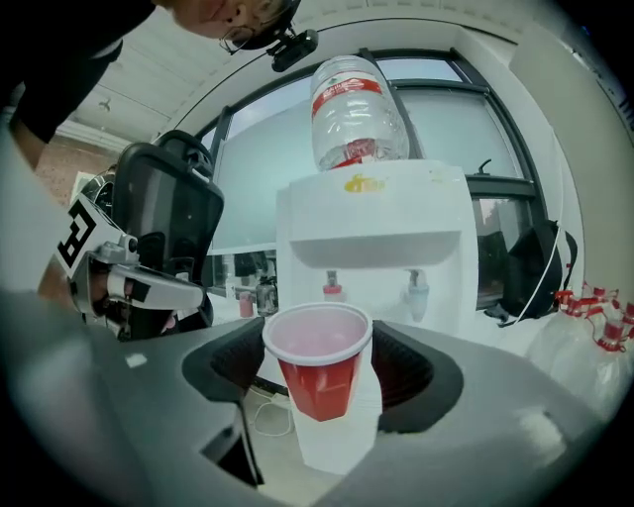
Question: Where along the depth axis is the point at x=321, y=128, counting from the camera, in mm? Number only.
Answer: 279

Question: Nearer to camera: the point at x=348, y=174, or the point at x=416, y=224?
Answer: point at x=416, y=224

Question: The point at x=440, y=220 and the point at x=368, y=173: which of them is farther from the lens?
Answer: point at x=368, y=173

